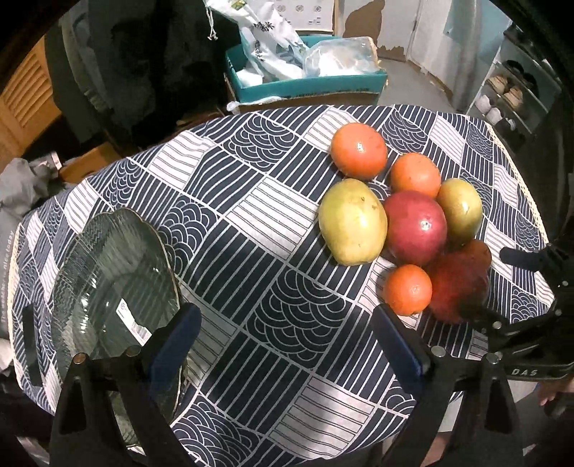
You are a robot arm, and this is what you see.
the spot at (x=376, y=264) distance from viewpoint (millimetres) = 209
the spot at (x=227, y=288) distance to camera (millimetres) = 182
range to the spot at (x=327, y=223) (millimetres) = 180
